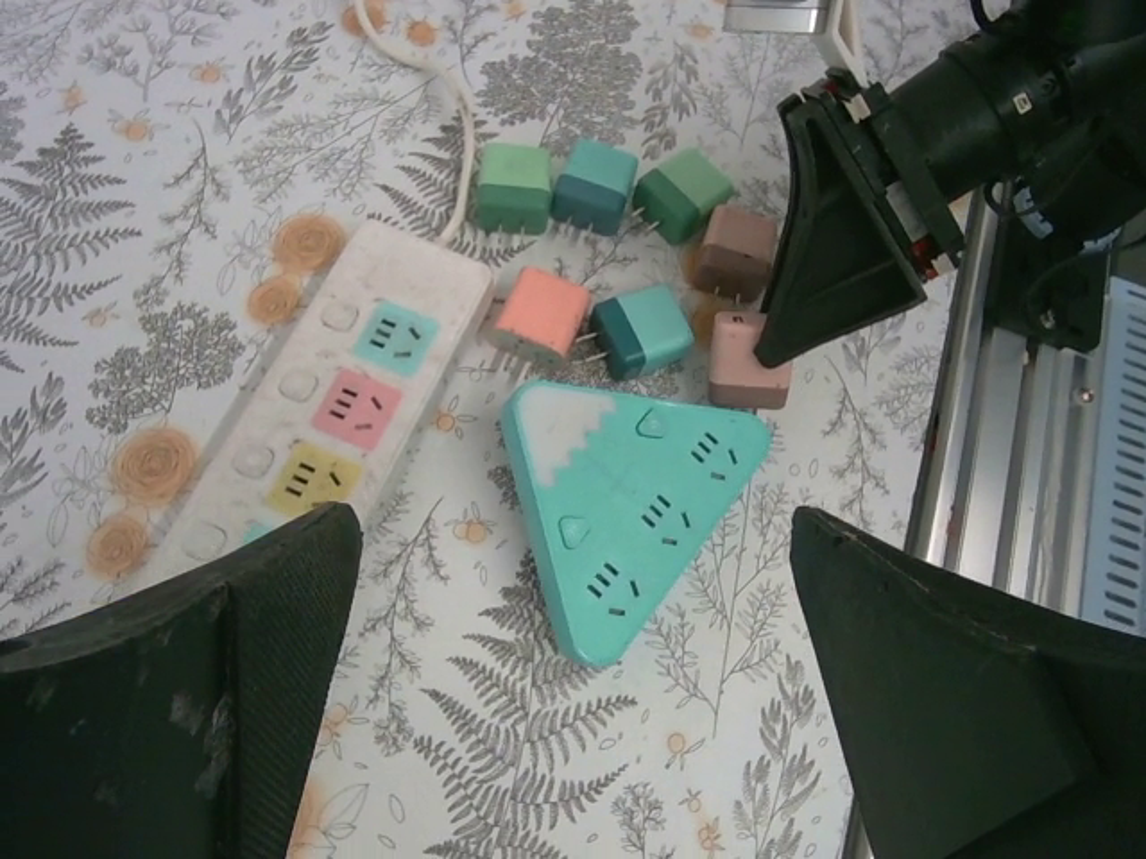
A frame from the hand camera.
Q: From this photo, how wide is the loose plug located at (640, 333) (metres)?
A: ~0.049 metres
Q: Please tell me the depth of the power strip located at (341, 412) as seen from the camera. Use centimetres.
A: ~33.9 centimetres
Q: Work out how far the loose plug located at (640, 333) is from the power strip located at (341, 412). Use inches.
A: ~6.2 inches
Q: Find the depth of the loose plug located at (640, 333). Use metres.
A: ~0.375 metres
